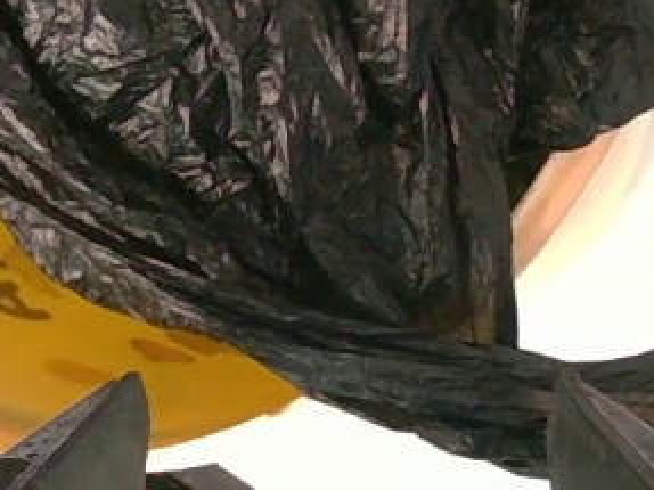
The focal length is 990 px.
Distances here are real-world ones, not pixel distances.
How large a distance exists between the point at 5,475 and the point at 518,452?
85 millimetres

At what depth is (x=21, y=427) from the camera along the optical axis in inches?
8.26

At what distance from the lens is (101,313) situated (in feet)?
0.94

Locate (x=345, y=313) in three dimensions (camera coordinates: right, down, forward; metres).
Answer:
(0.003, 0.011, 0.150)

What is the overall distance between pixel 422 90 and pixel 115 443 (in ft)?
0.21

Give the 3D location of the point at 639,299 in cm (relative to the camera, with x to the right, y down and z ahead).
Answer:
(12.4, 2.2, 38.6)

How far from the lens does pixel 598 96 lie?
0.15 m

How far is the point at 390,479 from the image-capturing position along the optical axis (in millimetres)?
420

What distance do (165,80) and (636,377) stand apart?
0.09m

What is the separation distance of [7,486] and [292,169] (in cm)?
6.2

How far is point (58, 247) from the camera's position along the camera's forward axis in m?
0.16

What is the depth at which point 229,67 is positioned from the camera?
14.2 centimetres

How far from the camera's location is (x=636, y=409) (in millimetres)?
157

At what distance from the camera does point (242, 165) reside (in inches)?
5.77

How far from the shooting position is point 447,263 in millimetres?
148

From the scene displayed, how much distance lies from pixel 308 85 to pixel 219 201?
0.071 ft

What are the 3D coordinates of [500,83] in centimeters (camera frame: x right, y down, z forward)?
(2.6, -2.4, 14.8)

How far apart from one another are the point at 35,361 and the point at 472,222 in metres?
0.15
